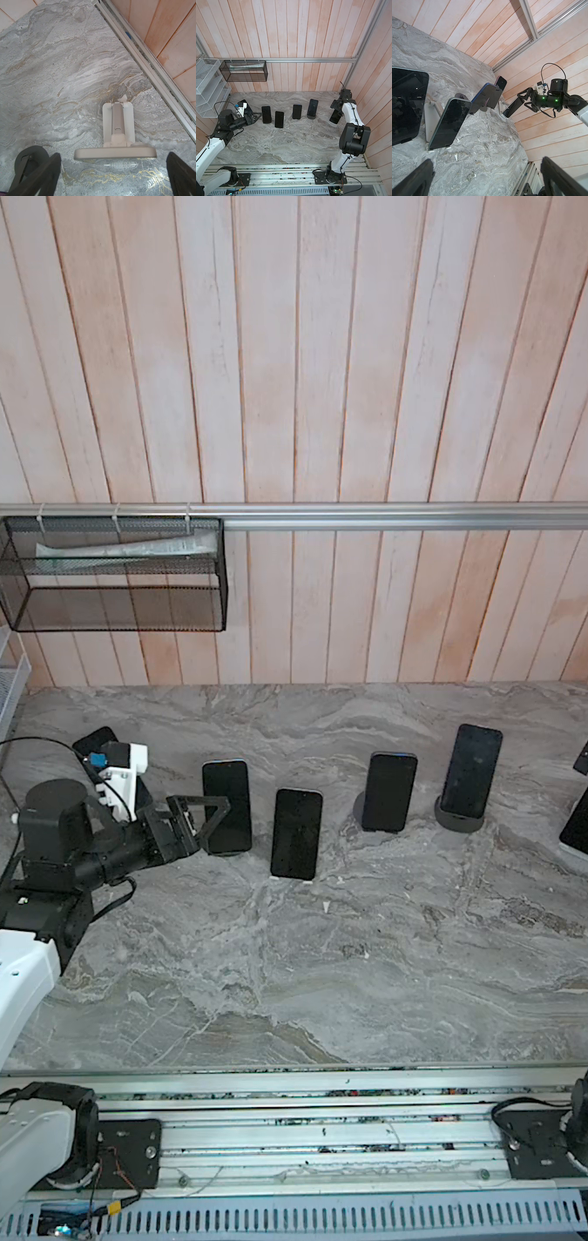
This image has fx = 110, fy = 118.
How much lateral travel brings the tool tip in line with the white phone stand at (118, 123), in centimetres?
Answer:
1.0 cm right
Ignoring left-right and up-down, how far ahead of the fingers along the gripper's axis is the white phone stand at (118, 123), in centimetres?
Answer:
8.1 cm
